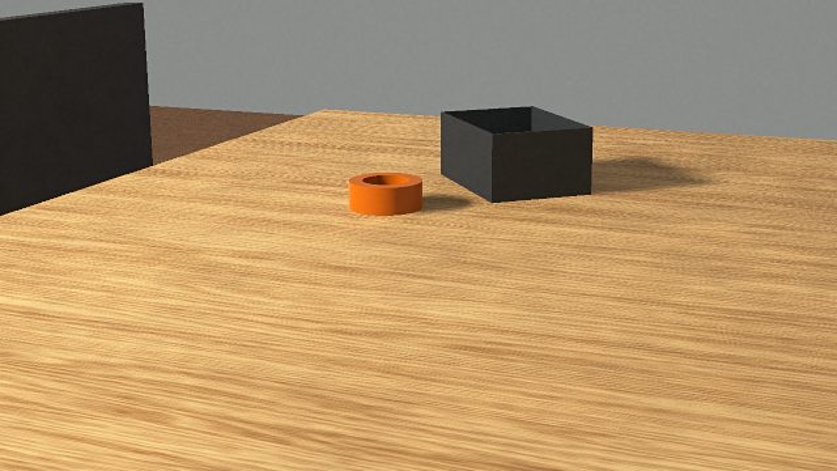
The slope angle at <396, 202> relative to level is 90 deg.
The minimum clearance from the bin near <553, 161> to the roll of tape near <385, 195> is 47 mm.
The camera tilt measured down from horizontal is 15 deg.
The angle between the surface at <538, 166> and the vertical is 0 deg.
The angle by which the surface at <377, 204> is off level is 90 deg.
